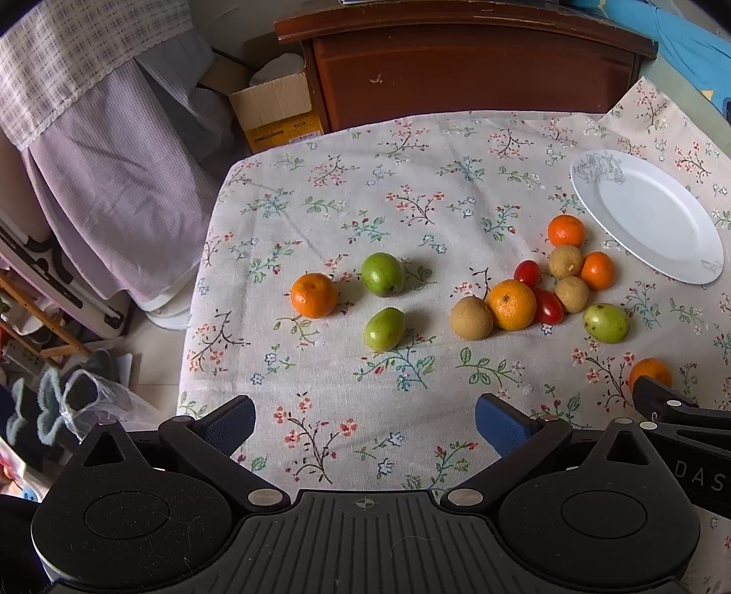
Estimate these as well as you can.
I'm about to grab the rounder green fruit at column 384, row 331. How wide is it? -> 3.1 centimetres.
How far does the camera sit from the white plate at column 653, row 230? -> 24.8 centimetres.
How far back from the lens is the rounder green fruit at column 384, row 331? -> 21.6 centimetres.
